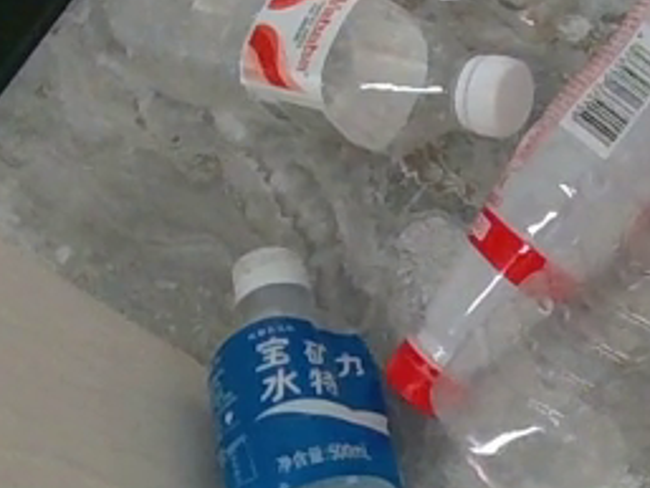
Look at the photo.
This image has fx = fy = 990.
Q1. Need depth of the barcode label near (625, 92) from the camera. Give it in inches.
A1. 13.0

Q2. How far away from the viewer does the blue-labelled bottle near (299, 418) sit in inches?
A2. 13.5

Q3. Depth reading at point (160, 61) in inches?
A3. 19.4

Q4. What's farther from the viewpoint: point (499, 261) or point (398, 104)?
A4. point (398, 104)

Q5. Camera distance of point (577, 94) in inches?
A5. 13.4

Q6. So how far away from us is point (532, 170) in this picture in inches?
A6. 13.5

